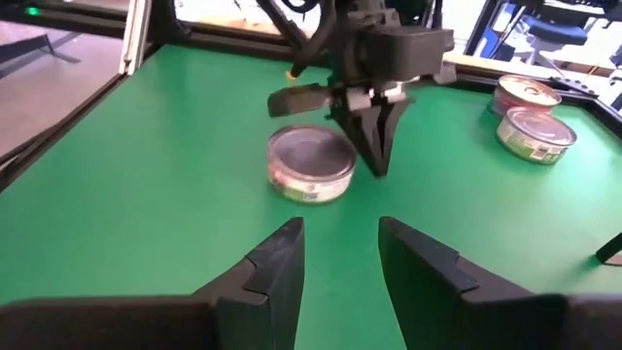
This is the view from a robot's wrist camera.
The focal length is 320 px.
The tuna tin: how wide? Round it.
around 3 inches
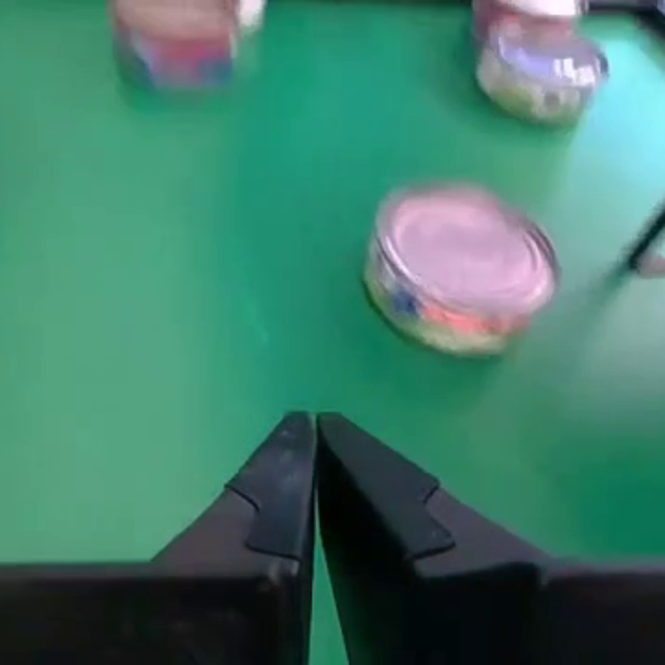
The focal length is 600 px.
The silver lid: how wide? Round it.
around 3 inches
